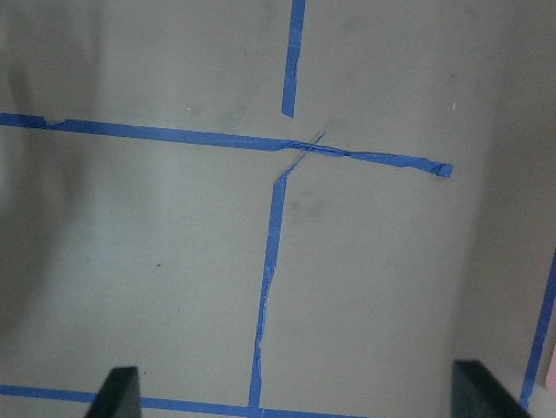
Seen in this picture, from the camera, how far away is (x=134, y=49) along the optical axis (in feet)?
1.261

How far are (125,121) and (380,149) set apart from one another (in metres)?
0.205

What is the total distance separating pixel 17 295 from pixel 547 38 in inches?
18.83

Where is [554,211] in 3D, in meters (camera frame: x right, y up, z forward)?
(0.227, -0.002, 0.428)

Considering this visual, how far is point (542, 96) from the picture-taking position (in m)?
0.404

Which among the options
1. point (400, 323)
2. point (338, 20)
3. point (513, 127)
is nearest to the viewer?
point (338, 20)

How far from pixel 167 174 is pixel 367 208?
0.543ft

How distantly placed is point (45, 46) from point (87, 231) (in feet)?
0.492

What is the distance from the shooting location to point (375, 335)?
0.451 metres

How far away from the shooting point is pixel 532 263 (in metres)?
0.439

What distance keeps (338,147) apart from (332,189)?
0.114 ft

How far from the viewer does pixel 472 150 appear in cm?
41.3

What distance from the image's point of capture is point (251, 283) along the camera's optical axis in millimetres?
436

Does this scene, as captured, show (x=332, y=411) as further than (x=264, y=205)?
Yes

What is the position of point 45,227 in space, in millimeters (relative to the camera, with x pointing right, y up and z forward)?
(-193, -15, 418)

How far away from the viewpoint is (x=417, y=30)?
388 millimetres

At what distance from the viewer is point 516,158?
16.38 inches

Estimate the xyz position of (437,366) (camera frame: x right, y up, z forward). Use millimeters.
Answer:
(140, -138, 461)

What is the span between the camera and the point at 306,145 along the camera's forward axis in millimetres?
407

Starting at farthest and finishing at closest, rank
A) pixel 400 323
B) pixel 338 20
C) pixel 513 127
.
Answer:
pixel 400 323 > pixel 513 127 > pixel 338 20

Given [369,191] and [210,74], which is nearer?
[210,74]

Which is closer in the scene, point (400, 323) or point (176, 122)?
point (176, 122)

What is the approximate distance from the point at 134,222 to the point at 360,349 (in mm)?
224
